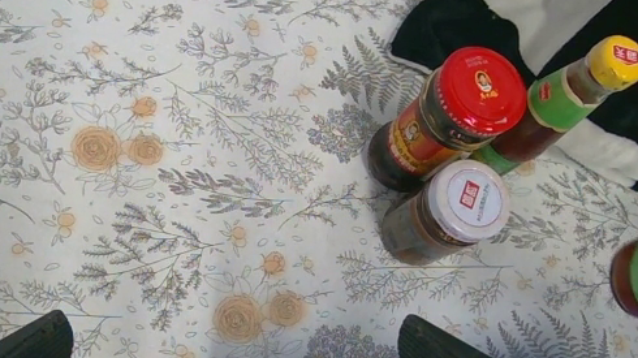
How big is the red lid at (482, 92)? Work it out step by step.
Real span: about 6.5 cm
Opposite edges: (448, 58), (514, 124)
Span in the image = sqrt((514 - 448)^2 + (124 - 58)^2) = 93 px
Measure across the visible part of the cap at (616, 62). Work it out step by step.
Real span: about 3.2 cm
Opposite edges: (602, 41), (631, 84)
Span in the image = sqrt((631 - 602)^2 + (84 - 41)^2) = 52 px
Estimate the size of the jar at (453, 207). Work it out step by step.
Real span: about 10.6 cm
Opposite edges: (382, 238), (504, 186)
Span in the image = sqrt((504 - 382)^2 + (238 - 186)^2) = 133 px
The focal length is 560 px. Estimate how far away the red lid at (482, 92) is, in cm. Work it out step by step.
Depth = focal length * real span / span in the image = 560 * 6.5 / 93 = 39.1 cm
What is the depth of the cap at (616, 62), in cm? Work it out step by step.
Depth = focal length * real span / span in the image = 560 * 3.2 / 52 = 34.5 cm
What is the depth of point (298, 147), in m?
0.498
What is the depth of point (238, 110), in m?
0.495
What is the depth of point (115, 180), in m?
0.458
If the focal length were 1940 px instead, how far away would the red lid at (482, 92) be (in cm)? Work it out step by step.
Depth = focal length * real span / span in the image = 1940 * 6.5 / 93 = 135.6 cm
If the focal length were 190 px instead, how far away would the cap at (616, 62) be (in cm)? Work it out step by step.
Depth = focal length * real span / span in the image = 190 * 3.2 / 52 = 11.7 cm
